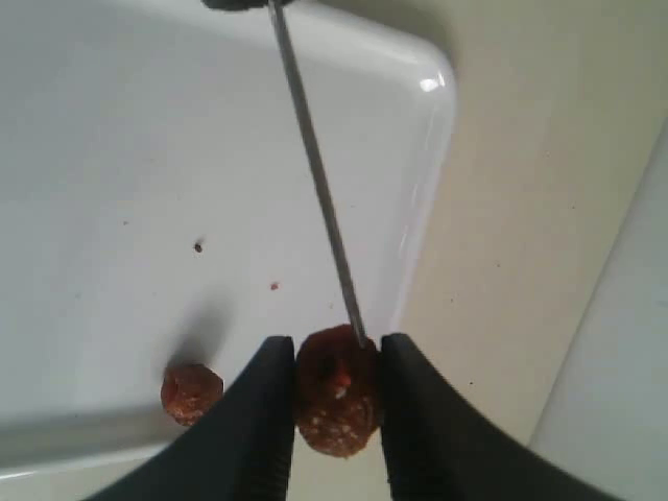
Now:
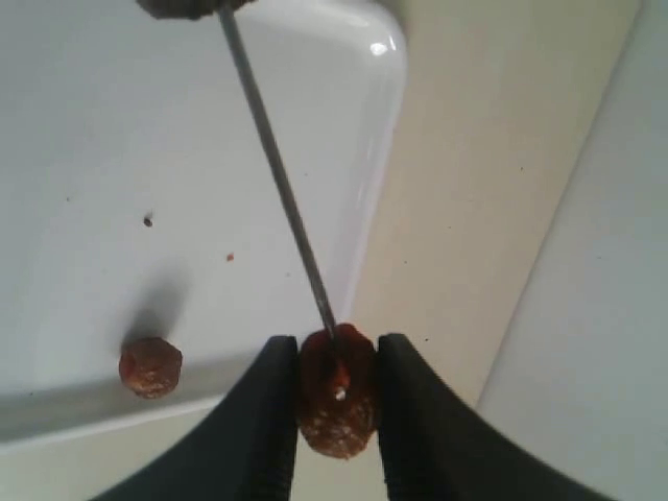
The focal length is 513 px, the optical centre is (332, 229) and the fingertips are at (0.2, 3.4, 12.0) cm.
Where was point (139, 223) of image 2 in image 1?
[189, 249]
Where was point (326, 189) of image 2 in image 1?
[371, 221]
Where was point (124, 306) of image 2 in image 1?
[170, 331]
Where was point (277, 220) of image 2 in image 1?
[321, 248]
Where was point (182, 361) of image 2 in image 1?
[223, 389]
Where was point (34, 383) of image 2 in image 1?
[78, 406]
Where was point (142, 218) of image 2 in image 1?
[192, 244]
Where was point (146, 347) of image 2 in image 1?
[189, 373]
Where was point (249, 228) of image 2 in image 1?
[296, 256]
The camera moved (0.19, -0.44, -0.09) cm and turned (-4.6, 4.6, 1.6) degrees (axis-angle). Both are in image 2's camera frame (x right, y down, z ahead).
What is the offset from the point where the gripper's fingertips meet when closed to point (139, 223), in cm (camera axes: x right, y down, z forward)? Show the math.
Same point in image 1: (189, 249)
Lens distortion: small
Without the rotation = (189, 249) rotated by (4.6, -4.6, -1.6) degrees = (144, 212)
Shift in y = 212 - 223 = -11 px
Pixels from centre = 212 - 229 = -17 px
Depth = (focal length · move down - pixels from centre · move ahead) / shift = (513 · (-0.44) - (-17) · (-0.09)) / (-11) = (-225.72 - 1.53) / (-11) = -227.25 / (-11) = 20.7 cm
Right of the camera = (x - centre x) · depth / focal length = (139 - 332) · 20.7 / 513 = -7.8 cm
Down from the camera = (y - centre y) · depth / focal length = (223 - 229) · 20.7 / 513 = -0.2 cm
From the fingertips = (right, down, depth) - fingertips = (-7.8, -0.2, 20.7) - (0.2, 3.4, 12.0) = (-8.0, -3.6, 8.7) cm
Between the fingers? no
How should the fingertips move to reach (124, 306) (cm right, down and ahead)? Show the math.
Same point in image 1: (170, 331)
Lens distortion: small
Without the rotation = (170, 331) rotated by (4.6, -4.6, -1.6) degrees = (128, 296)
Shift in y = 296 - 306 = -10 px
Pixels from centre = 296 - 229 = 67 px
Depth = (focal length · move down - pixels from centre · move ahead) / shift = (513 · (-0.44) - 67 · (-0.09)) / (-10) = (-225.72 - (-6.03)) / (-10) = -219.69 / (-10) = 22.0 cm
Right of the camera = (x - centre x) · depth / focal length = (124 - 332) · 22.0 / 513 = -8.9 cm
Down from the camera = (y - centre y) · depth / focal length = (306 - 229) · 22.0 / 513 = 3.3 cm
From the fingertips = (right, down, depth) - fingertips = (-8.9, 3.3, 22.0) - (0.2, 3.4, 12.0) = (-9.1, -0.1, 10.0) cm
Between the fingers? no
